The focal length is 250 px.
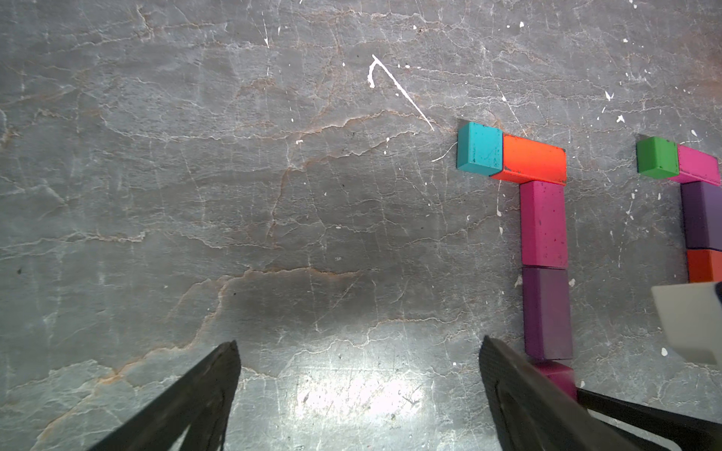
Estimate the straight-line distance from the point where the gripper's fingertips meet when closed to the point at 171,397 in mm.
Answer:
58

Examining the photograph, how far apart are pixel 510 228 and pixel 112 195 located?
26.4 centimetres

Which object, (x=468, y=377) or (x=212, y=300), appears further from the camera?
(x=468, y=377)

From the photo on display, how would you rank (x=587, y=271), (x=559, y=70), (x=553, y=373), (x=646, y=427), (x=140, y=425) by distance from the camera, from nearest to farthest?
1. (x=140, y=425)
2. (x=646, y=427)
3. (x=553, y=373)
4. (x=587, y=271)
5. (x=559, y=70)

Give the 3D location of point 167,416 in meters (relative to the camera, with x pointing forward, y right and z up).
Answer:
(0.063, -0.048, -0.047)

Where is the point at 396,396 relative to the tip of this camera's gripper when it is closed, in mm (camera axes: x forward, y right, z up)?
(66, 23, -58)

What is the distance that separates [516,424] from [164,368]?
16.4cm

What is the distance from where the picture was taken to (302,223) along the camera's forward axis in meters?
0.162

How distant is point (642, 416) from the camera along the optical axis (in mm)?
141

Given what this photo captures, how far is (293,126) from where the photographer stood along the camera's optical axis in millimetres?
169

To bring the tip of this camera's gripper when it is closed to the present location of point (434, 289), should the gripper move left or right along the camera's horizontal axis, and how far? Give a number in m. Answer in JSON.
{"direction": "right", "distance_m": 0.053}

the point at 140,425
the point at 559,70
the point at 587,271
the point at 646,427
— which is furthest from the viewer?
the point at 559,70

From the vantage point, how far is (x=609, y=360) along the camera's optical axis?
0.206 meters

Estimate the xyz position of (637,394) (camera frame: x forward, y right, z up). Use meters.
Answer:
(0.209, 0.229, -0.139)

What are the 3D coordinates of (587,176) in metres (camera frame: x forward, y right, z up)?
(0.228, 0.206, 0.034)

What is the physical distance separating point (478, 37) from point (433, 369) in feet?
0.825

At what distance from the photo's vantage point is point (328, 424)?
0.150 metres

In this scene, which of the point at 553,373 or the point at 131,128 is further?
the point at 553,373

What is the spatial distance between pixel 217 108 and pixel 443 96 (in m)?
0.164

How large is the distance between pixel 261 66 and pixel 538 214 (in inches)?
8.75

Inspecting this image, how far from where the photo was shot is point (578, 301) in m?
0.207

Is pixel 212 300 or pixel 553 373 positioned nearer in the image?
pixel 212 300

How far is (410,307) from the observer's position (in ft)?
0.564

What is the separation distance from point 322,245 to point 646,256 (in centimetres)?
29.8

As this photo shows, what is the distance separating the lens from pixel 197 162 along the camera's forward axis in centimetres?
15.2

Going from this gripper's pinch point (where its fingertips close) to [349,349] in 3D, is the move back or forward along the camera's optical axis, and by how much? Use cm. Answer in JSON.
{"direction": "forward", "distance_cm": 6.3}

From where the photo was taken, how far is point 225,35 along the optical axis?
0.546 ft
